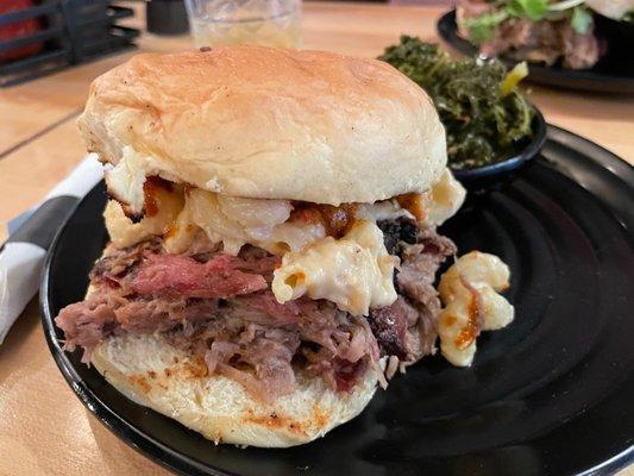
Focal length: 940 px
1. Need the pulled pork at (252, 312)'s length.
117mm
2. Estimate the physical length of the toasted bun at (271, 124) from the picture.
109mm
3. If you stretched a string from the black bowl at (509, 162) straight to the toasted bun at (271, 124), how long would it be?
141mm
